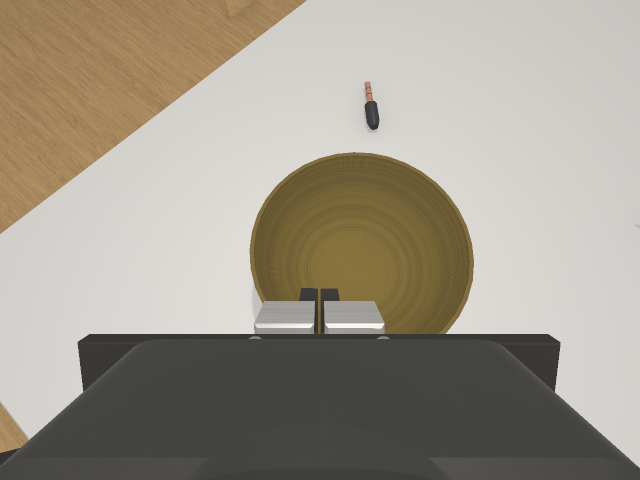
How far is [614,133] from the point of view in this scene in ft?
1.21

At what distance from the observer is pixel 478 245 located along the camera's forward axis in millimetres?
321

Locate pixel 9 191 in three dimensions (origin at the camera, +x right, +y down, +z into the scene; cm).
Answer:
(-105.5, -16.5, 119.5)

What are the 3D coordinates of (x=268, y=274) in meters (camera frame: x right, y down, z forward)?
(-0.039, 0.026, 0.269)

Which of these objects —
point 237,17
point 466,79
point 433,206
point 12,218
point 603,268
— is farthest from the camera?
point 237,17

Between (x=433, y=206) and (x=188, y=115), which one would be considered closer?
(x=433, y=206)

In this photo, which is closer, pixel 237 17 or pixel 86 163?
pixel 86 163

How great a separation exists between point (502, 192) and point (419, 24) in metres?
0.23

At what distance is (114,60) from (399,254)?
62.82 inches

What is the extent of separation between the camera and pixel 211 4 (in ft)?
5.03

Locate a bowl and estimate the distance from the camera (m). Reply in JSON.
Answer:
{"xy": [366, 241], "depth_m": 0.316}

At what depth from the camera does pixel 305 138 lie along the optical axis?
14.13 inches

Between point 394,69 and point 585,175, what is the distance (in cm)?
22.5

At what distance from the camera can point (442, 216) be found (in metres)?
0.28

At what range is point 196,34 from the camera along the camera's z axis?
1469mm

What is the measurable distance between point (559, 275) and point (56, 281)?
17.30 inches

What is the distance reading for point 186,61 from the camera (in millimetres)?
1415

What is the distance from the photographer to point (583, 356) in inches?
11.36

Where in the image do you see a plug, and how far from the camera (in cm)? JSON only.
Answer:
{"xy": [371, 108], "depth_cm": 35.8}
